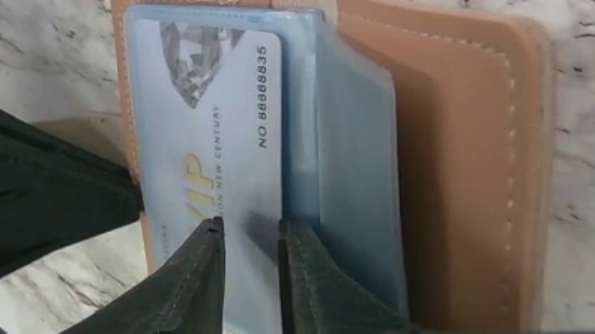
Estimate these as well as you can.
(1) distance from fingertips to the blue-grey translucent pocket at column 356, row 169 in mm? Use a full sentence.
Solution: Distance from the claw tips to the blue-grey translucent pocket at column 356, row 169 is estimated at 34 millimeters.
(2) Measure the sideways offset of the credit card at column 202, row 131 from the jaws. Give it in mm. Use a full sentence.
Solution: The left/right gap between the gripper fingers and the credit card at column 202, row 131 measures 14 millimeters left.
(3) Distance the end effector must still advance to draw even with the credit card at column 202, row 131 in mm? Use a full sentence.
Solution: Only counting the approach direction, the credit card at column 202, row 131 is forward of the fingertip plane by 26 millimeters.
